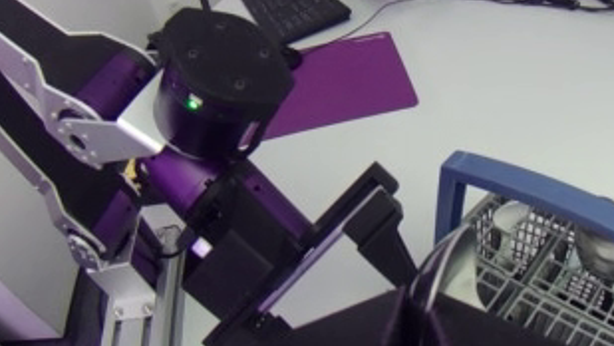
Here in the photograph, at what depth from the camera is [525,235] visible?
0.947 ft

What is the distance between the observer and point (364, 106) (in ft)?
2.14

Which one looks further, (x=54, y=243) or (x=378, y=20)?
(x=54, y=243)

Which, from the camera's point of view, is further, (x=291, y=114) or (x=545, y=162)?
(x=291, y=114)

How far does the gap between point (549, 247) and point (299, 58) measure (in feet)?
1.95

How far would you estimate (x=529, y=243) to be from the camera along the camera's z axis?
0.940ft

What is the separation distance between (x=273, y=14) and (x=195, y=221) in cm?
80.1

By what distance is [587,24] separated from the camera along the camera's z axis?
699 mm

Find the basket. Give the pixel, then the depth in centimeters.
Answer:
(597, 293), 24.1 centimeters

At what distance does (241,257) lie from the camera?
0.20 m

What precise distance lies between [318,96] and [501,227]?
452 mm

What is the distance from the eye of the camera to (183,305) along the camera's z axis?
0.47m

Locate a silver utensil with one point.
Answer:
(440, 255)

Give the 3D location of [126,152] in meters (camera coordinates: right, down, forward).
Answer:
(-0.103, -0.012, 0.241)

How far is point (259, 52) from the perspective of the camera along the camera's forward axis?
8.74 inches

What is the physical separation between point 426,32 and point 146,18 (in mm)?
2314

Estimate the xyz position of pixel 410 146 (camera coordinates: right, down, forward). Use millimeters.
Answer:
(131, -35, 567)

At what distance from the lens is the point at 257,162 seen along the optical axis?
24.42 inches

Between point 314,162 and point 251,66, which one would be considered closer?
point 251,66
